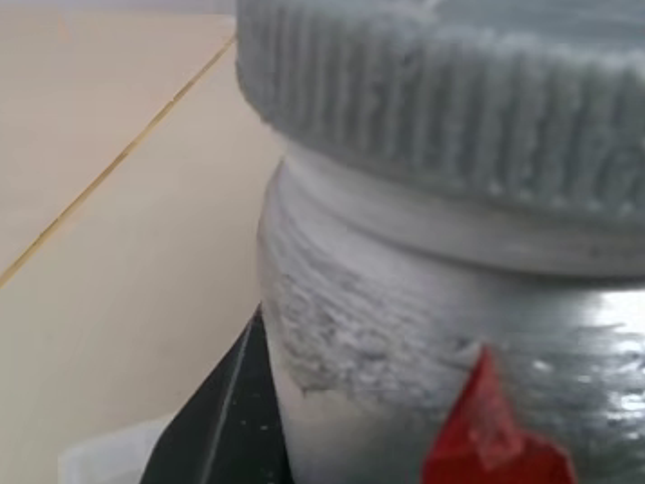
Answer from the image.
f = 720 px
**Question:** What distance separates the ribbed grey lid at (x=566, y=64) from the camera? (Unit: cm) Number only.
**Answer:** 4.8

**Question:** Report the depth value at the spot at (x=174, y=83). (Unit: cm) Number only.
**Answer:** 52.7

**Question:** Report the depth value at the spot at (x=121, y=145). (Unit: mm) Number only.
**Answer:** 442

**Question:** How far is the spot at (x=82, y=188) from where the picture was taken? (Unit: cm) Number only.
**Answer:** 40.2

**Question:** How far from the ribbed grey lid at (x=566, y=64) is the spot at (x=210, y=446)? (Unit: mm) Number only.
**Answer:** 45

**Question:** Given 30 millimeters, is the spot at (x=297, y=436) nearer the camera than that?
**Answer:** no

